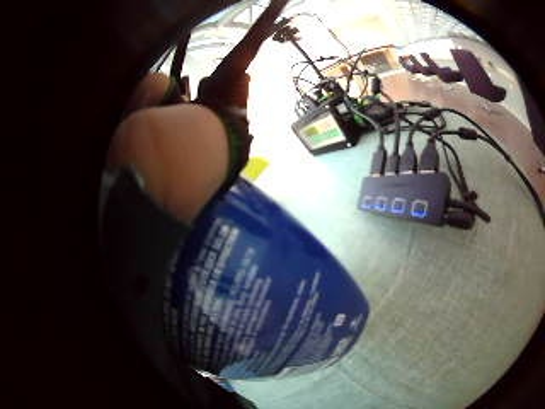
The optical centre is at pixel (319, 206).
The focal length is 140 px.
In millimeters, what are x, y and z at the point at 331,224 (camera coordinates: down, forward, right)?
(24, 184, 16)

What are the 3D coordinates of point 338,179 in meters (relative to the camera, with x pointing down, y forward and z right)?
(-0.045, 0.234, 0.032)

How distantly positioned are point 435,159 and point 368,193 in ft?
0.249

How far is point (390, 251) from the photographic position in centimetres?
11.8

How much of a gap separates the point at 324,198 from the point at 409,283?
0.170 m

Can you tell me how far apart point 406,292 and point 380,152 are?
0.490 feet

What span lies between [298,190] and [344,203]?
0.129 m

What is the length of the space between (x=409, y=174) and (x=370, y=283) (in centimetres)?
10.5

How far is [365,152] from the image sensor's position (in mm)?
235

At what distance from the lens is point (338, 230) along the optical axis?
0.562 ft

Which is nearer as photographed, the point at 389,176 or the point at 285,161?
the point at 389,176

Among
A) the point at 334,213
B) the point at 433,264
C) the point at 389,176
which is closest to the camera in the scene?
the point at 433,264

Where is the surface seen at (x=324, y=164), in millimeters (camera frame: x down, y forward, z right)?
(-91, 295, 11)

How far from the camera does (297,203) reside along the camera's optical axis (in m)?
0.263

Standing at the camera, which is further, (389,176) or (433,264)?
(389,176)

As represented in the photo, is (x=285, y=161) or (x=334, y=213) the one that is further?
(x=285, y=161)

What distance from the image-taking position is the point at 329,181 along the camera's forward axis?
9.63 inches

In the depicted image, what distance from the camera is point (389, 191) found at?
0.121 meters

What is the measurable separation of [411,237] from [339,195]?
120 millimetres

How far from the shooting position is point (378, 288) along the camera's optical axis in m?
0.104

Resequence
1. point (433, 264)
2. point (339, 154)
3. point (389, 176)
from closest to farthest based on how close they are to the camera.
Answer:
point (433, 264), point (389, 176), point (339, 154)

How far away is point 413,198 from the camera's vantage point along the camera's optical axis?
0.322 feet

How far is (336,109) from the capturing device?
23.7cm
